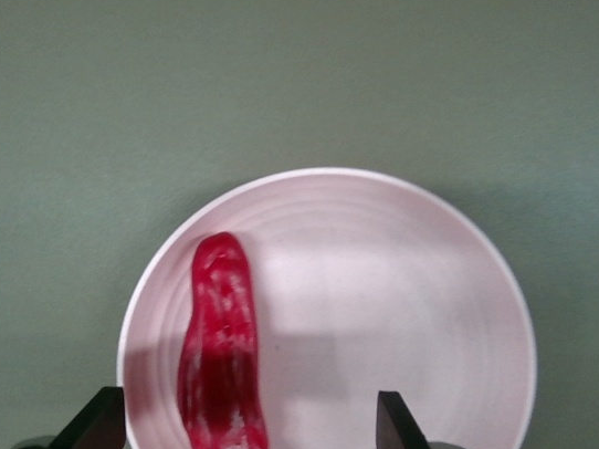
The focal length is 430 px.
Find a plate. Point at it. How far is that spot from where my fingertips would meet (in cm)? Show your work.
Where the fingertips would meet: at (251, 415), depth ≈ 16.4 cm
Plate: at (384, 293), depth ≈ 22.3 cm
Ahead = object depth - fingertip depth = 22.3 - 16.4 = 5.9 cm
Right of the fingertips ≈ 6.5 cm
Down from the fingertips ≈ -4.1 cm
Distance = √(ahead² + right² + down²) = √(5.9² + 6.5² + (-4.1)²) = 9.7 cm
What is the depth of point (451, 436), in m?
0.223
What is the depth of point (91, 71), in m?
0.220
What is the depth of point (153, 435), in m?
0.212
